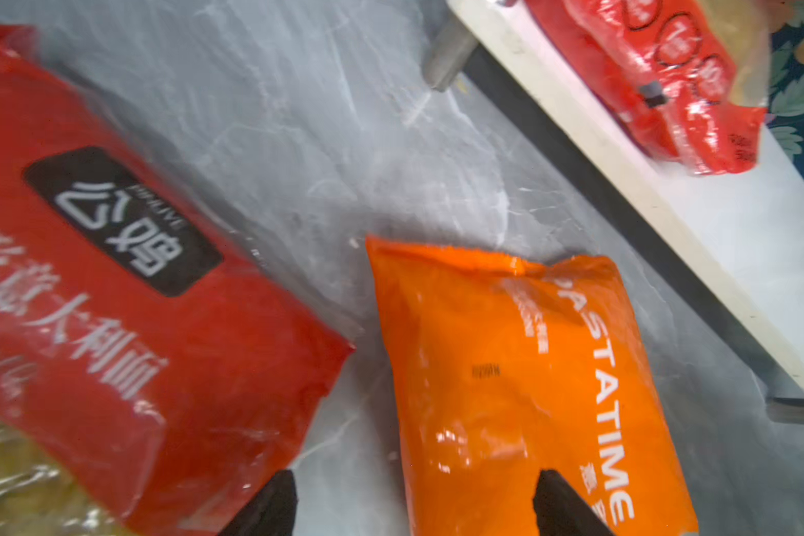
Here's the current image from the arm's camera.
(1) Does a forward move of 8.7 centimeters take the gripper's fingertips past the bag near (526, 389)?
A. No
B. Yes
Solution: B
(2) Need to move the gripper away from the red pack near (126, 340) — which way sideways should it go?
A. right
B. left
Solution: A
(3) Find the red pack near (126, 340) in the image. Is the bag near (526, 389) to the right or left of it?
A. right
B. left
Solution: A
(4) What depth direction, closer to the camera or farther from it, takes the red pack near (126, 340) to the bag near (526, 389)?
A. closer
B. farther
Solution: B
